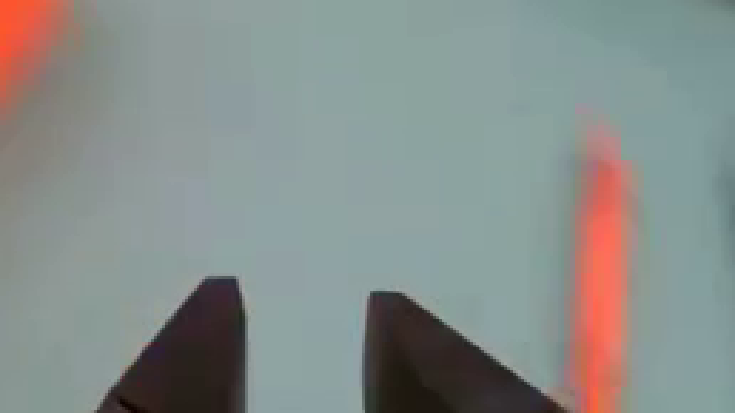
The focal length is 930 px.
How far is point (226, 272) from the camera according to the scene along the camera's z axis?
0.770ft

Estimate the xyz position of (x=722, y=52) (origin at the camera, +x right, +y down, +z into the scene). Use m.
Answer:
(0.093, -0.041, 0.262)

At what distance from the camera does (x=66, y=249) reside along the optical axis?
234mm

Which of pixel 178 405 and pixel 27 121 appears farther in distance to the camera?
pixel 27 121

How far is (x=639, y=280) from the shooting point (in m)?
0.242

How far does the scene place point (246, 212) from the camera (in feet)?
0.788

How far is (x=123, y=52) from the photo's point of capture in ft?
0.826

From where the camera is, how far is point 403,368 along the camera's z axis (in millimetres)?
87

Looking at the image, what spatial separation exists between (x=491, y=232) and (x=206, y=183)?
0.074m

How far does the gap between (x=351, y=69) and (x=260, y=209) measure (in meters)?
0.047

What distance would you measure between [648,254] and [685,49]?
59 mm

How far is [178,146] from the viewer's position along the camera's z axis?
0.802 ft

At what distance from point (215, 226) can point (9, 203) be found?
0.056m

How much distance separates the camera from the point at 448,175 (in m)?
0.247

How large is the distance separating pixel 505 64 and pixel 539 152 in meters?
0.027

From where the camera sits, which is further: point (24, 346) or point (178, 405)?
point (24, 346)

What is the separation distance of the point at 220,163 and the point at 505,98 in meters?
0.078

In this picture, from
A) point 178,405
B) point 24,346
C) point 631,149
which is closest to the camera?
point 178,405

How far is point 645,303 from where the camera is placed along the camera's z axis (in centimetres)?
24.0

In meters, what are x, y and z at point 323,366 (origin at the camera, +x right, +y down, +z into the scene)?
(-0.012, 0.039, 0.229)

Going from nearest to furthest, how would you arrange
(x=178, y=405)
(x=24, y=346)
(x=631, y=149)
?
(x=178, y=405) < (x=24, y=346) < (x=631, y=149)

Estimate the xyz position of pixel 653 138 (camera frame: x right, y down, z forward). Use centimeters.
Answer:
(7.3, -1.8, 25.4)
